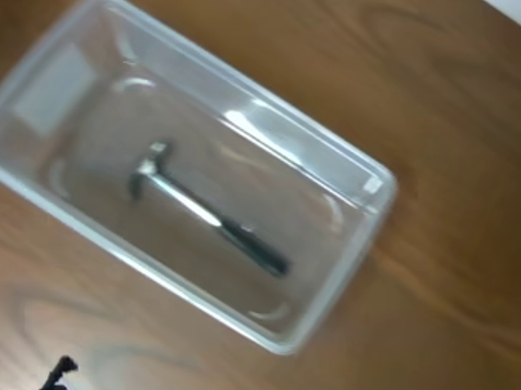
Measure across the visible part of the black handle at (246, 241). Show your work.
True size ~ 8.4 cm
Edges: (222, 221), (286, 273)
Size in the image = sqrt((286 - 222)**2 + (273 - 221)**2) = 82 px
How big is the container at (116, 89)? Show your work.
True size ~ 35.5 cm
Edges: (20, 63), (351, 276)
Size in the image = sqrt((351 - 20)**2 + (276 - 63)**2) = 394 px
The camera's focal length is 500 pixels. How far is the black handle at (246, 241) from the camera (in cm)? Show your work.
Depth = focal length * true size / size in the image = 500 * 8.4 / 82 = 51.2 cm
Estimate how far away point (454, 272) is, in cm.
53.1
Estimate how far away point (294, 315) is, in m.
0.501
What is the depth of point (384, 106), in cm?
55.5
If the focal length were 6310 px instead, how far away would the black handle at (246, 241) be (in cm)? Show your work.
Depth = focal length * true size / size in the image = 6310 * 8.4 / 82 = 646.4 cm
